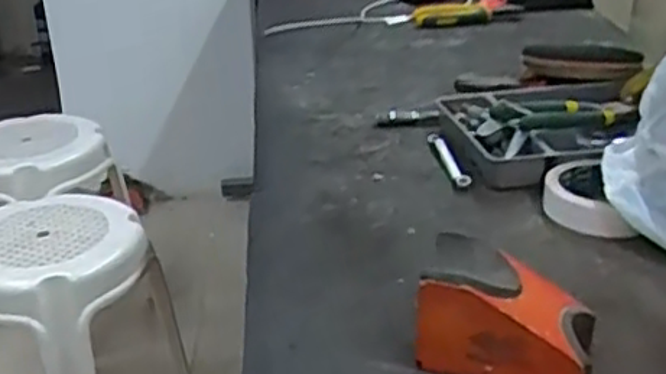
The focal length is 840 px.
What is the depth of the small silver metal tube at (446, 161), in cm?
77.4
